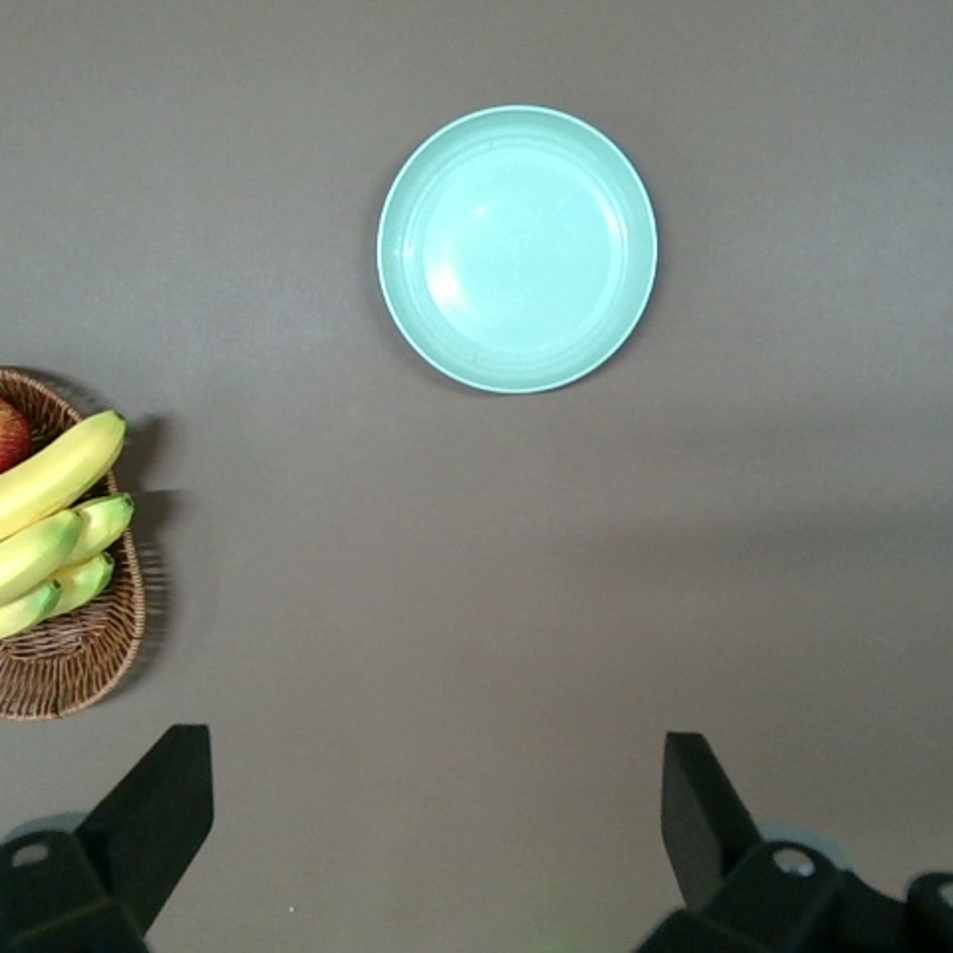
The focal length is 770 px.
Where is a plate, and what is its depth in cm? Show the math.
Pixel: (517, 227)
Edges: (517, 106), (517, 392)
Span in pixels = 392 - 106 = 286 px
True span ≈ 19.9 cm
Distance from the camera = focal length * true span / span in pixels = 770 * 19.9 / 286 = 53.6 cm
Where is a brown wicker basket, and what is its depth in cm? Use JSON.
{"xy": [54, 670], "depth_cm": 61.8}
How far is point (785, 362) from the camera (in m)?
0.581
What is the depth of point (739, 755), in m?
0.632
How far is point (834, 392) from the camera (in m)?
0.584
